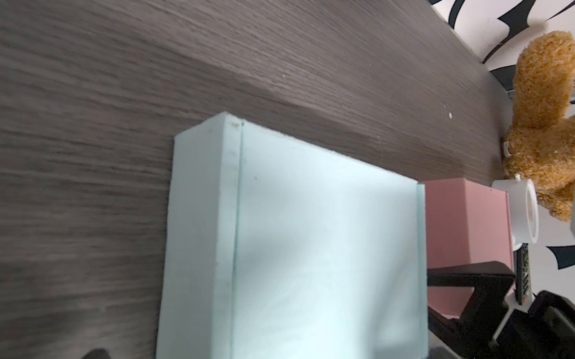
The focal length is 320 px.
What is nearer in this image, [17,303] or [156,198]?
[17,303]

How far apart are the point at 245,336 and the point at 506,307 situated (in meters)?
0.196

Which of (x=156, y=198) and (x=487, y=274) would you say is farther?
(x=487, y=274)

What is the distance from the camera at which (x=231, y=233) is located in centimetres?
9.9

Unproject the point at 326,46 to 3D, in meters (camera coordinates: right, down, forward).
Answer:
(0.026, -0.086, 0.230)

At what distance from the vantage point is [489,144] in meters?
0.528

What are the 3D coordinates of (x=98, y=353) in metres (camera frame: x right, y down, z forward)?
(-0.054, 0.046, 0.086)

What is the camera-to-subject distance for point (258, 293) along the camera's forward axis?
0.104 m

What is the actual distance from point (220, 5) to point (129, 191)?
10.1cm

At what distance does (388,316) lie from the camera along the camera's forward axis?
159 mm

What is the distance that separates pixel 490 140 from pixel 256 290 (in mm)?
550

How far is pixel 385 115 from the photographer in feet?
0.933

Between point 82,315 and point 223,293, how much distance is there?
5.2 cm

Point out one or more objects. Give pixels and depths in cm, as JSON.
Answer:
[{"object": "pink box", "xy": [465, 220], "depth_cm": 27.2}]

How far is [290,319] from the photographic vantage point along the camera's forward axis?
4.43 inches

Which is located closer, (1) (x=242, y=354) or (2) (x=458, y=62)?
(1) (x=242, y=354)

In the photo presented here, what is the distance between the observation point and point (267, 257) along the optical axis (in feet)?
0.353

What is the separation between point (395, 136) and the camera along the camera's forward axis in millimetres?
294
